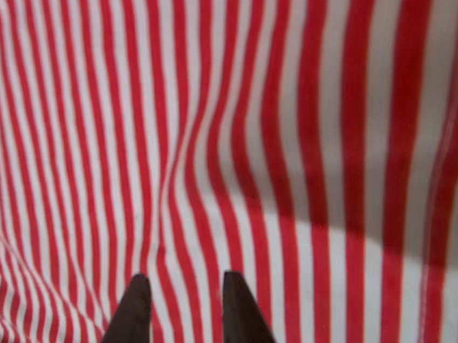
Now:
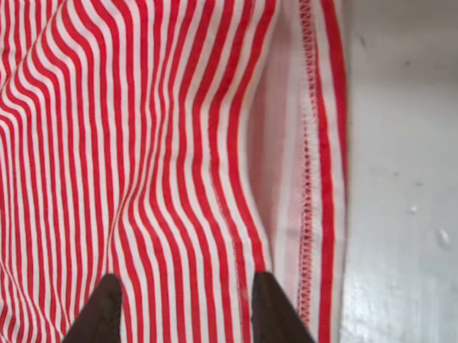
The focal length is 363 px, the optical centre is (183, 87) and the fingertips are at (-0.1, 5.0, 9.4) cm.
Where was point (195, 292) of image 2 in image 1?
[324, 260]
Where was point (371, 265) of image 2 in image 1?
out of view
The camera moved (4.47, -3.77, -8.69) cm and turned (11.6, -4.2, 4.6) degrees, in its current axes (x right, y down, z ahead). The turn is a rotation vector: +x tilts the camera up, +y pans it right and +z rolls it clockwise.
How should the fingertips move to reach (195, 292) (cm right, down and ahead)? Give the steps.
Same point in image 1: (324, 260)
Lens distortion: small
Without the rotation = (324, 260) rotated by (-11.6, 4.2, -4.6) degrees = (396, 354)
Parallax in x = 396 - 195 = 201 px
Pixels from centre = 396 - 183 = 213 px
Depth = (focal length × move right - pixels from centre × move ahead) / parallax = (363 × 4.47 - 213 × (-8.69)) / 201 = (1622.61 - (-1850.97)) / 201 = 3473.58 / 201 = 17.3 cm
Right of the camera ≈ 0.5 cm
Down from the camera ≈ 9.1 cm
From the fingertips = (right, down, depth) - fingertips = (0.5, 9.1, 17.3) - (-0.1, 5.0, 9.4) = (0.6, 4.1, 7.9) cm
Between the fingers? no
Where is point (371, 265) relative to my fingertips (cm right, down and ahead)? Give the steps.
Same point in image 1: out of view, so can't triangulate
Depth ≈ 14.0 cm
Right of the camera ≈ 7.2 cm
Down from the camera ≈ 6.4 cm
From the fingertips = (right, down, depth) - fingertips = (7.2, 6.4, 14.0) - (-0.1, 5.0, 9.4) = (7.3, 1.4, 4.6) cm
Between the fingers? no
